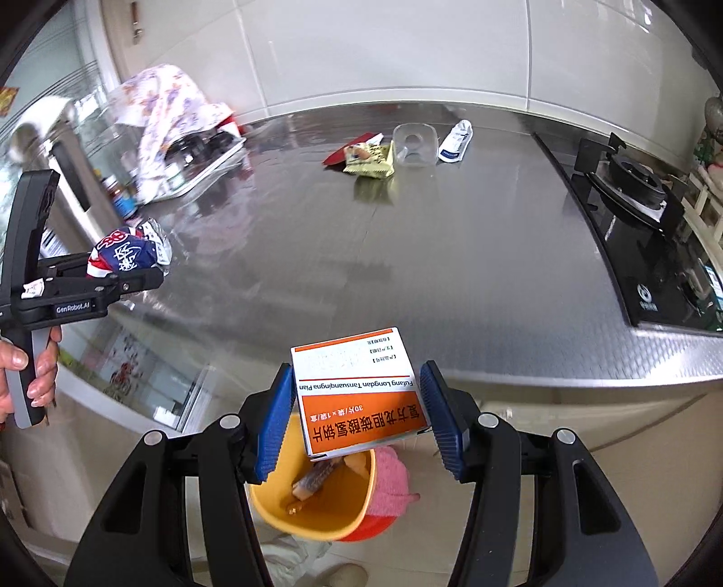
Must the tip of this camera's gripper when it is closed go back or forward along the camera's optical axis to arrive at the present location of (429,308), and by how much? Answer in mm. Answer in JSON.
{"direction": "forward", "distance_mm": 81}

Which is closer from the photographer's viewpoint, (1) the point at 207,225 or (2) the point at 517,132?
(1) the point at 207,225

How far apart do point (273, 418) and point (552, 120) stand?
0.66m

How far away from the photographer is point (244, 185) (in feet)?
1.37

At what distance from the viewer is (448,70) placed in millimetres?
387

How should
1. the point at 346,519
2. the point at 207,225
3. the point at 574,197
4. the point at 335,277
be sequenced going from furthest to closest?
the point at 346,519 → the point at 207,225 → the point at 574,197 → the point at 335,277

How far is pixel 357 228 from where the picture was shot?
28.4cm

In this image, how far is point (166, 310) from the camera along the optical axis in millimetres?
258

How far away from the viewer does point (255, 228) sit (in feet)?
1.05

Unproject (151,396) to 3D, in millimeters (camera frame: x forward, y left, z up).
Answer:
(748, 759, -359)

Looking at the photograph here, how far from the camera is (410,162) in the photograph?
0.37 meters

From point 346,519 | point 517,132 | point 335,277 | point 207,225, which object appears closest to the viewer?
point 335,277

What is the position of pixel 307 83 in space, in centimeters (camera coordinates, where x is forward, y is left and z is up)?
(47.4, 11.7, 47.4)

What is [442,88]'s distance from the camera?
16.79 inches

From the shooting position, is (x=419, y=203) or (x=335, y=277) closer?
(x=335, y=277)

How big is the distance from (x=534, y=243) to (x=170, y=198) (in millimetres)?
660

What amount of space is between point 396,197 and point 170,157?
51.6 cm

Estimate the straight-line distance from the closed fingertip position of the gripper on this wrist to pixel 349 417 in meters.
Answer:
0.03

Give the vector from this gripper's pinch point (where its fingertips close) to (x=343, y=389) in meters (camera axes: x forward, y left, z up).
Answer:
(-0.022, 0.008, -0.001)

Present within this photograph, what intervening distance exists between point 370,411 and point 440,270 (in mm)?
161

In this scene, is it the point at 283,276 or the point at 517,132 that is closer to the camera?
the point at 283,276

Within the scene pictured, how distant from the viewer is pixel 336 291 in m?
0.23

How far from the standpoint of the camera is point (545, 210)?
0.27m

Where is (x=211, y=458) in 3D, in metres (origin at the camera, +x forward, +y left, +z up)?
(0.056, 0.039, -0.042)

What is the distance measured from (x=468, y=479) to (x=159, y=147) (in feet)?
2.30

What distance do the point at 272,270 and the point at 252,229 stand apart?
0.09 meters

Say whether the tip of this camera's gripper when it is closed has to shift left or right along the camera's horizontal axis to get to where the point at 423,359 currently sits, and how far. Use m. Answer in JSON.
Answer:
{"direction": "right", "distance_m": 0.042}
